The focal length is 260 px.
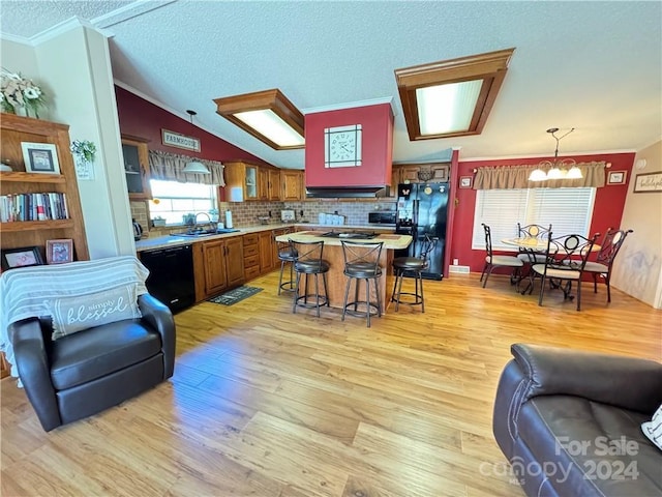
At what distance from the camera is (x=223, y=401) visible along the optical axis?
1.86m

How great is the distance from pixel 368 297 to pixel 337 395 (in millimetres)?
1227

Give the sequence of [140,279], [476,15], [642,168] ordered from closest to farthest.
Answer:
[476,15] < [140,279] < [642,168]

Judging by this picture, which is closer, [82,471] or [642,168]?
[82,471]

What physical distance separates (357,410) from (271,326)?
1470 millimetres

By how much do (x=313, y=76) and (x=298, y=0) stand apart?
2.68 ft

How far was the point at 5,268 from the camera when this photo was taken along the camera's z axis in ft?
6.63

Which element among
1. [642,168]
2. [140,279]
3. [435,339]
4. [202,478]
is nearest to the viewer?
[202,478]

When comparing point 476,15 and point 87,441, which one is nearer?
point 87,441

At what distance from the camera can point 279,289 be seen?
12.9 feet

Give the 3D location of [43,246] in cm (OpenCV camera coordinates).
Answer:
(-244, -1, 224)

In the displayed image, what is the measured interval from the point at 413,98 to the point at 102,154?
3031 millimetres

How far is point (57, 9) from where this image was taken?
1.99 m

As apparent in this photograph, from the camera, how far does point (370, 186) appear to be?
323 centimetres

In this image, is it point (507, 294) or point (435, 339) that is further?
point (507, 294)

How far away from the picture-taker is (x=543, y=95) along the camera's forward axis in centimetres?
274

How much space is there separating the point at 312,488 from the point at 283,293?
2.80 meters

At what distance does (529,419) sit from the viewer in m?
1.17

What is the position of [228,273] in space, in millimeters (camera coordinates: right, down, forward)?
(-1579, 389, 4043)

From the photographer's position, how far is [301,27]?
84.7 inches

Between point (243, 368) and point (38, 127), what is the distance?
252 cm

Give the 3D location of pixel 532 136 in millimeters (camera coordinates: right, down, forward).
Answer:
(2862, -1597, 3750)

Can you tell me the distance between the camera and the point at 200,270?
3.54 m
